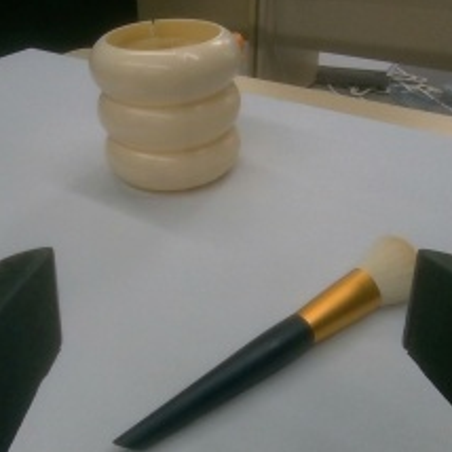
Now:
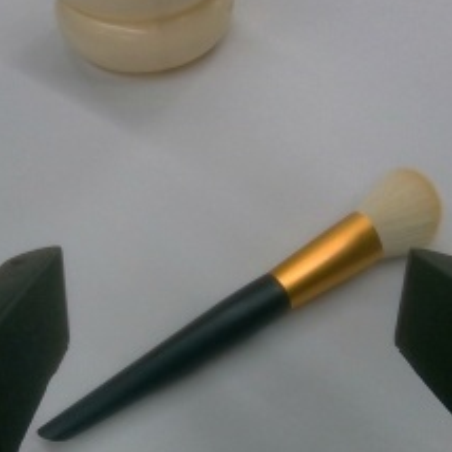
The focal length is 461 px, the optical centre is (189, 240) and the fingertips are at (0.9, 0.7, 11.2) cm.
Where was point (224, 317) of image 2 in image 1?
[263, 348]
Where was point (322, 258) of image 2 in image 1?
[335, 301]
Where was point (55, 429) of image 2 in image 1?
[129, 436]
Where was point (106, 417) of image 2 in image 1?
[174, 431]
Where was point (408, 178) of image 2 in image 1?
[392, 241]
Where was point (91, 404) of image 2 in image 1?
[157, 418]
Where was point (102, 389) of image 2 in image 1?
[166, 406]
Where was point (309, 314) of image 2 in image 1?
[329, 348]
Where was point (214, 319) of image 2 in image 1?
[254, 350]
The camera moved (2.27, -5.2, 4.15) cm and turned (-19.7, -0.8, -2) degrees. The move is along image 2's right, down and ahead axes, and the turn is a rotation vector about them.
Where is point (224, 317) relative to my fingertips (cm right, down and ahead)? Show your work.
Same point in image 1: (263, 348)
Lens distortion: small
With the camera's turn undone = (263, 348) rotated by (19.7, 0.8, 2) degrees = (267, 190)
Parallax in y = 190 - 317 = -127 px
Pixels from centre = 190 - 240 = -50 px
Depth = (focal length × move down - pixels from centre × move ahead) / parallax = (461 × (-5.2) - (-50) × 4.15) / (-127) = (-2397.2 - (-207.5)) / (-127) = -2189.7 / (-127) = 17.2 cm
Right of the camera = (x - centre x) × depth / focal length = (224 - 189) × 17.2 / 461 = 1.3 cm
Down from the camera = (y - centre y) × depth / focal length = (317 - 240) × 17.2 / 461 = 2.9 cm
Offset = (right, down, depth) - fingertips = (1.3, 2.9, 17.2) - (0.9, 0.7, 11.2) = (0.4, 2.2, 6.0) cm
Would the fingertips close on that exact spot? no
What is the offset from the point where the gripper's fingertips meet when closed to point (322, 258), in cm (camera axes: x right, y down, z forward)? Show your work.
Same point in image 1: (335, 301)
Lens distortion: small
With the camera's turn undone = (335, 301) rotated by (19.7, 0.8, 2) degrees = (345, 146)
Parallax in y = 146 - 258 = -112 px
Pixels from centre = 146 - 240 = -94 px
Depth = (focal length × move down - pixels from centre × move ahead) / parallax = (461 × (-5.2) - (-94) × 4.15) / (-112) = (-2397.2 - (-390.1)) / (-112) = -2007.1 / (-112) = 17.9 cm
Right of the camera = (x - centre x) × depth / focal length = (322 - 189) × 17.9 / 461 = 5.2 cm
Down from the camera = (y - centre y) × depth / focal length = (258 - 240) × 17.9 / 461 = 0.7 cm
Offset = (right, down, depth) - fingertips = (5.2, 0.7, 17.9) - (0.9, 0.7, 11.2) = (4.3, 0.0, 6.7) cm
Would the fingertips close on that exact spot? no
